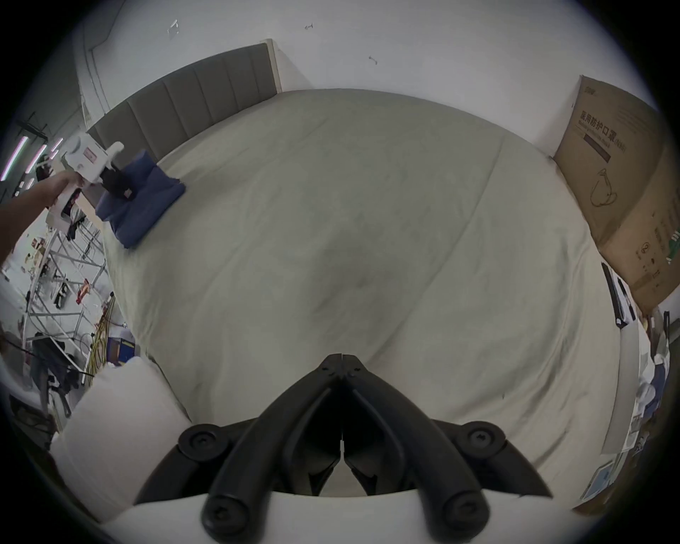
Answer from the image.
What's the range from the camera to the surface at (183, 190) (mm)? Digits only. 336
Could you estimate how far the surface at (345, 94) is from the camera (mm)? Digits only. 653
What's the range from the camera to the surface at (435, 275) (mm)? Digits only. 207
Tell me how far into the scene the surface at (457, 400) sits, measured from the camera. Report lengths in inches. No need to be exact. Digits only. 6
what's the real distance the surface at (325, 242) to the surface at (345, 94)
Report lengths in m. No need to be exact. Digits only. 0.85
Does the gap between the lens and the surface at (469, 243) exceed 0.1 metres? Yes
